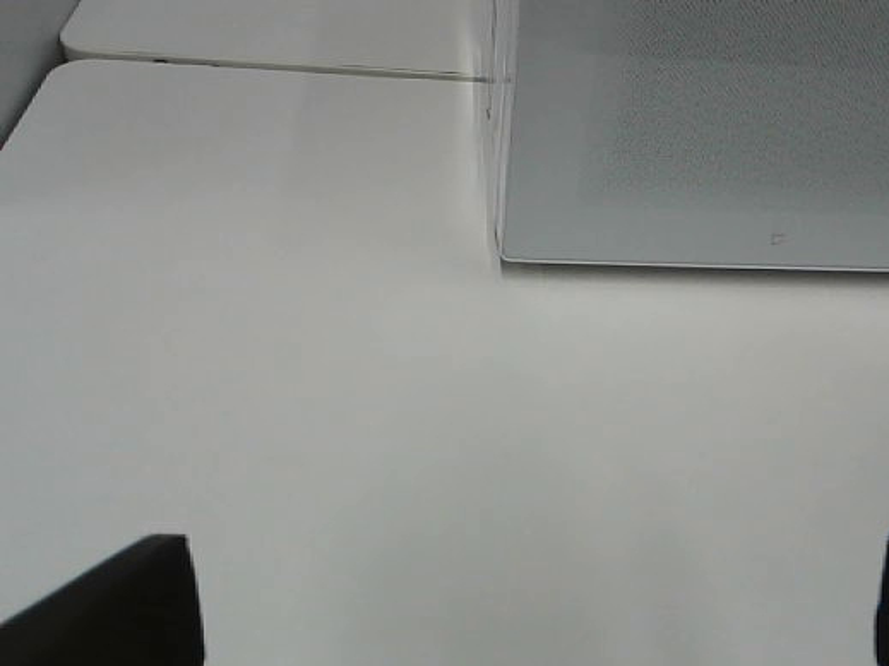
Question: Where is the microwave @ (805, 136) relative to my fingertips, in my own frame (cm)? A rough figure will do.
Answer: 15 cm to the right, 3 cm up, 37 cm forward

